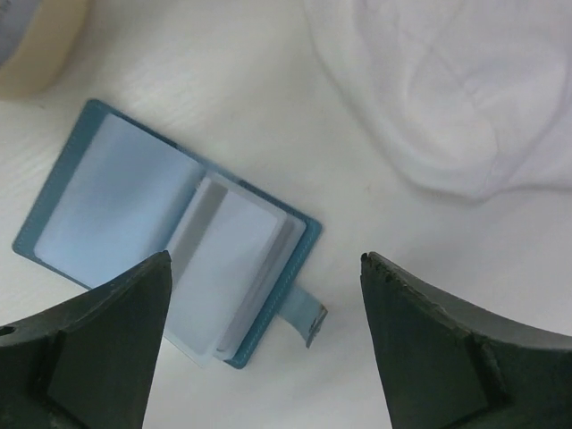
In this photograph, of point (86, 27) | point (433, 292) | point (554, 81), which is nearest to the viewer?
point (433, 292)

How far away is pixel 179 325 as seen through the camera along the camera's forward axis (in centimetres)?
21.8

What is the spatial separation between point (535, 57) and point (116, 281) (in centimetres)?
21.5

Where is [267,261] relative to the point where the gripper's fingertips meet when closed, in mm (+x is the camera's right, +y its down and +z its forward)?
(-2, 10, 75)

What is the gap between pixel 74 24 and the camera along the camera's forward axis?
0.708 feet

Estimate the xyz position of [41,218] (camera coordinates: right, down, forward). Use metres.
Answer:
(-0.145, 0.002, 0.221)

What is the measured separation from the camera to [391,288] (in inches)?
4.41

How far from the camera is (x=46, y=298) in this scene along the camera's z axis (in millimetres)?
231

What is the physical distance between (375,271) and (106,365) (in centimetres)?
8.4

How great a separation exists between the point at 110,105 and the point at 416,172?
18.1 cm

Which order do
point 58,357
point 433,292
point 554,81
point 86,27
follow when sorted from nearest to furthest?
point 58,357
point 433,292
point 554,81
point 86,27

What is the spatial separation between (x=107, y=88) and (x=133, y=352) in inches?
7.03

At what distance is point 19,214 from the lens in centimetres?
22.7

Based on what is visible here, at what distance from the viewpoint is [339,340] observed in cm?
24.3

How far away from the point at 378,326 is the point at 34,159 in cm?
21.9

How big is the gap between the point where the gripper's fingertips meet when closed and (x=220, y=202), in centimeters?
7.8

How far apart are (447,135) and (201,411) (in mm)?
218

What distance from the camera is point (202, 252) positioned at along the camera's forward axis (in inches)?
8.63

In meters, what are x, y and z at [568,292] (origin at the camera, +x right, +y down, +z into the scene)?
(0.177, 0.049, 0.248)

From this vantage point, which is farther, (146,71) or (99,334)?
(146,71)

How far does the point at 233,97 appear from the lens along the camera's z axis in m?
0.23

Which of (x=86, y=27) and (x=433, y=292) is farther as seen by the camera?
(x=86, y=27)

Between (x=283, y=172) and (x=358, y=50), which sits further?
(x=283, y=172)

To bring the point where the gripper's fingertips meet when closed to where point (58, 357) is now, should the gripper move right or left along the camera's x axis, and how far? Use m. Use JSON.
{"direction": "left", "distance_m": 0.033}

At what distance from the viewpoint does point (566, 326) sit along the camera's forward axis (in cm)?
25.0

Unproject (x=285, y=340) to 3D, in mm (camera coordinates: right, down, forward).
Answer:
(0, 79, 241)

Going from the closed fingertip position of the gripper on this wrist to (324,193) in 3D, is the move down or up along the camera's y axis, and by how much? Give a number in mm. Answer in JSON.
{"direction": "up", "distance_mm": 30}
